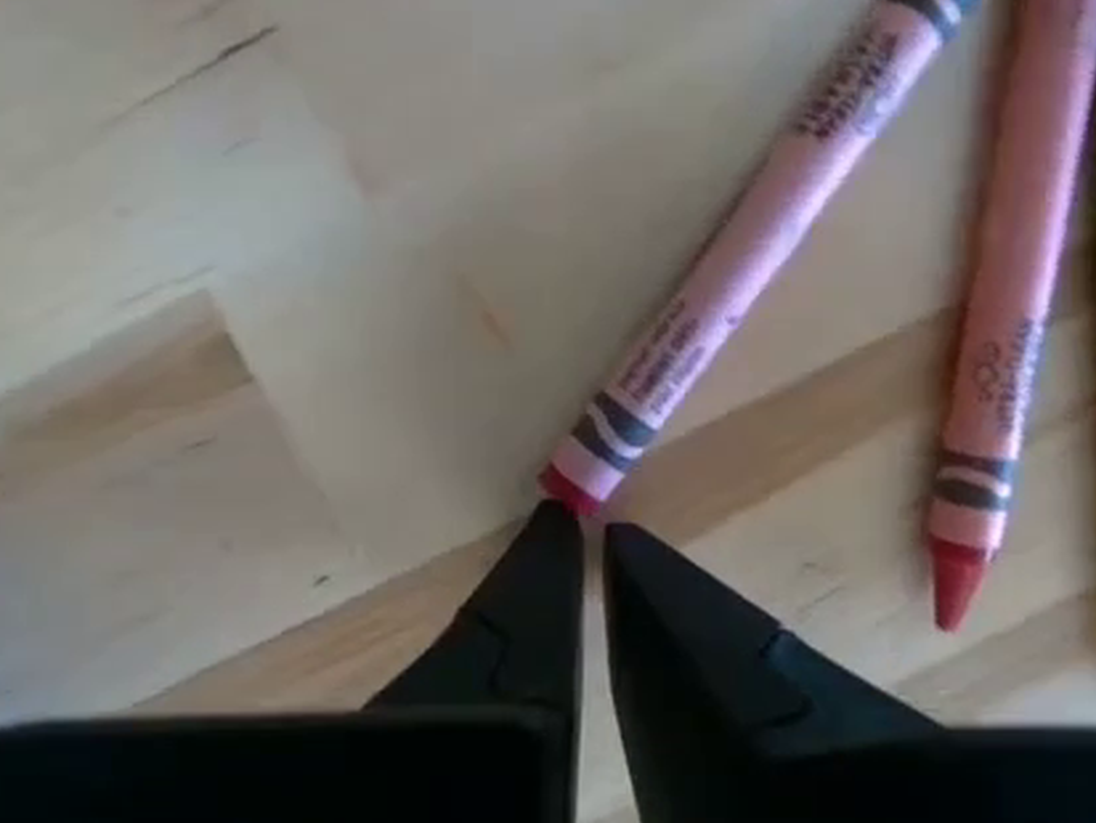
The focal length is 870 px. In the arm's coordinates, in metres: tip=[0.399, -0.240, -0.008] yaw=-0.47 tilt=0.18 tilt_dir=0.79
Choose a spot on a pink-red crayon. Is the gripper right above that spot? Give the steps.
Pink-red crayon: pixel (768, 232)
Where the gripper would land: (612, 549)
Offset right in the image ≈ 0.017 m
Offset up in the image ≈ 0.040 m
Image right, in the arm's axes = (cos(yaw), sin(yaw)) = (cos(-0.47), sin(-0.47)) = (0.892, -0.453)
Image up, in the arm's axes = (-sin(yaw), cos(yaw)) = (0.453, 0.892)
Move = offset right × image right + offset up × image up = 0.017 × (0.892, -0.453) + 0.040 × (0.453, 0.892) = (0.033, 0.028) m
New position = tip + move = (0.399, -0.240) + (0.033, 0.028) = (0.432, -0.212) m
Length of the move = √(0.033² + 0.028²) = 0.043 m
Lined up (within 0.02 m)? 0.043 ≥ 0.02, so no
